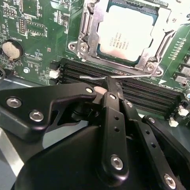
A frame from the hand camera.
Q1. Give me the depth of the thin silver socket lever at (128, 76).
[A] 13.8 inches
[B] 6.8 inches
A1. B

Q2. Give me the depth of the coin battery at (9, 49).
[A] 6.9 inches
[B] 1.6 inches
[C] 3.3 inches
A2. A

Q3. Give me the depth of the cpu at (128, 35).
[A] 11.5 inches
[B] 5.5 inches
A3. B

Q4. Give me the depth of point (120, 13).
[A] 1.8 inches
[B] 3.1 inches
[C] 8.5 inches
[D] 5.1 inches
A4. D

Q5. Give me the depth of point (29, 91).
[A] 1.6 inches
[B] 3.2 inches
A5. B

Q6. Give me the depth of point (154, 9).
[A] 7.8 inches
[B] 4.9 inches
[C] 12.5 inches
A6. B

